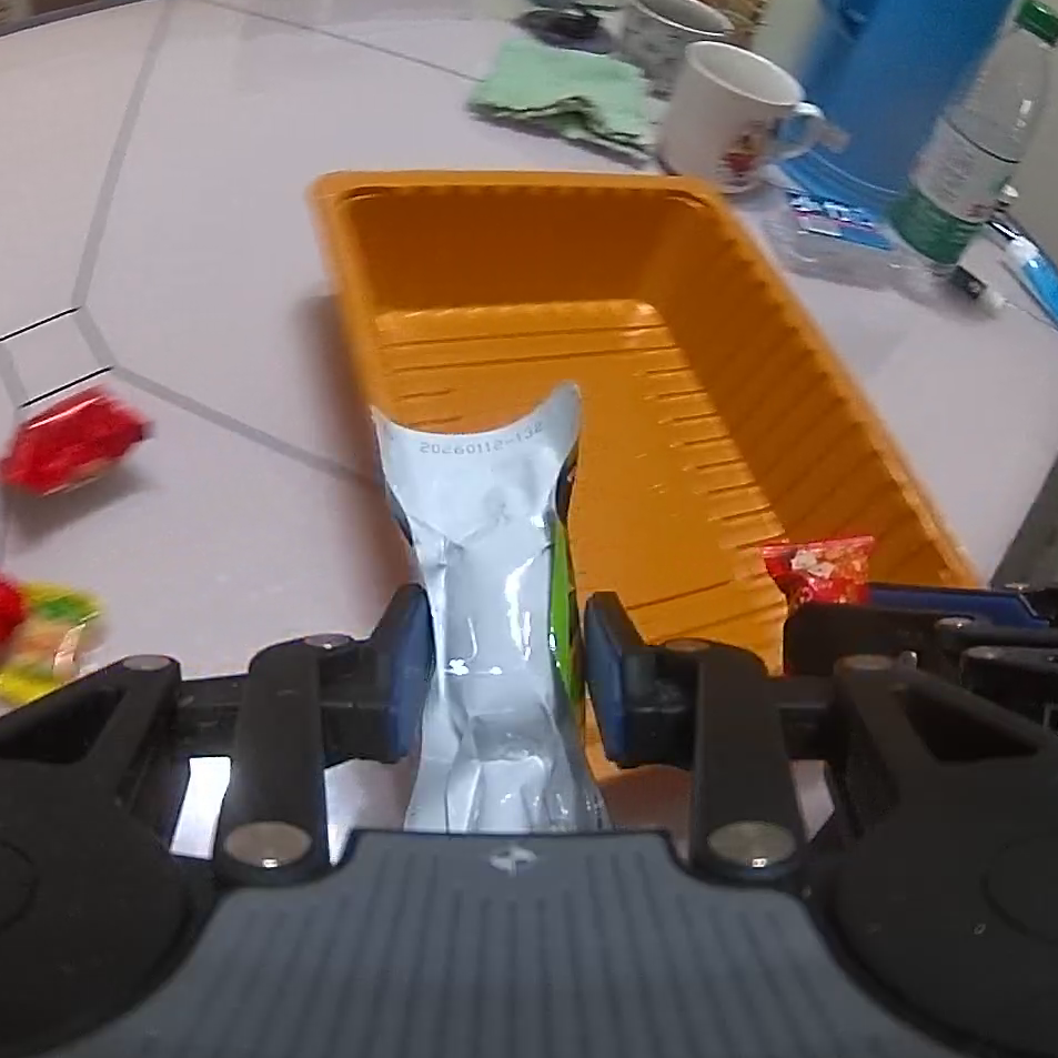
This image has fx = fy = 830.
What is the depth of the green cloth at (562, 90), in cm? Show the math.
Actual span: about 11.7 cm
Edge pixels: (492, 72), (649, 113)
Apparent span = sqrt((649 - 492)^2 + (113 - 72)^2) = 162 px
Distance from the camera = focal length * actual span / apparent span = 830 * 11.7 / 162 = 59.9 cm
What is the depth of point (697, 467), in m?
0.385
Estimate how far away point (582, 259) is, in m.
0.425
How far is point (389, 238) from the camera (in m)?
0.375
